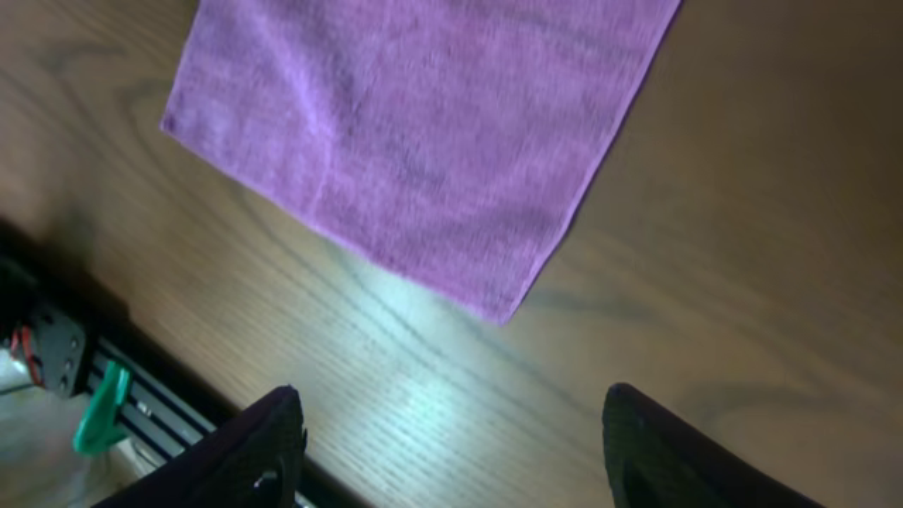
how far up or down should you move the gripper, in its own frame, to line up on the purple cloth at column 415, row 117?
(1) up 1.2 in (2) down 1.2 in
(1) up 1.2 in
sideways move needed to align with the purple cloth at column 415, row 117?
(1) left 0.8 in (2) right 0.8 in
(1) left 0.8 in
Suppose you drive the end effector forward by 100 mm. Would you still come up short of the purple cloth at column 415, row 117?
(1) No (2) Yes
(2) Yes
